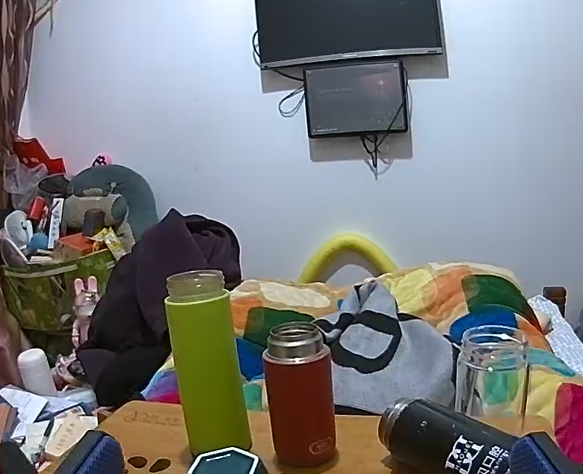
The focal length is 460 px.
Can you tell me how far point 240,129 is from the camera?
198.9cm

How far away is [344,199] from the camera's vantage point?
1.941 metres

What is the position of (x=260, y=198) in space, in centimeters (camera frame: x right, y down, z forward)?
(-13.6, -17.0, 202.9)

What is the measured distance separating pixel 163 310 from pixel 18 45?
192.8 cm

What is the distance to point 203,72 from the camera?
1981mm

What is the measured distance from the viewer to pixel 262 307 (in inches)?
42.04

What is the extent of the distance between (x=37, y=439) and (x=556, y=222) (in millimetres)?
1947

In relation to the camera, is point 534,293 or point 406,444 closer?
point 406,444

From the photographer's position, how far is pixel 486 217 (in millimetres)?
1798

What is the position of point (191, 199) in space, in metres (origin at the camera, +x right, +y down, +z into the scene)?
(-0.460, -0.181, 2.106)

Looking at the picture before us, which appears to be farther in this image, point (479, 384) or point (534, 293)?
point (534, 293)

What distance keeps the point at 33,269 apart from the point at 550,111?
90.44 inches

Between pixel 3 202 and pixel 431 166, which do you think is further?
pixel 3 202

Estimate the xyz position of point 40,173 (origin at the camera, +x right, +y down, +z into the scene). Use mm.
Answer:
(-1258, -358, 2080)

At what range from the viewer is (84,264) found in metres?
1.744

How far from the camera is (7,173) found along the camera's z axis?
2029 mm

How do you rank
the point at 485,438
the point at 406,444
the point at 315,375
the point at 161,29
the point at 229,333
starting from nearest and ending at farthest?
the point at 485,438 → the point at 406,444 → the point at 315,375 → the point at 229,333 → the point at 161,29

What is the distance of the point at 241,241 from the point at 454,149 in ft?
3.304

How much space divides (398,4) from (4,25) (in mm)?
1923

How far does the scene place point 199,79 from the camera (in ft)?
6.535

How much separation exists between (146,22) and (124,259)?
1373 millimetres

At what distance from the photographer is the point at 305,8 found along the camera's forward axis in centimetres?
175.5

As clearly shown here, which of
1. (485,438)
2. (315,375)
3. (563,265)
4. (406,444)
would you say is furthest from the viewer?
(563,265)
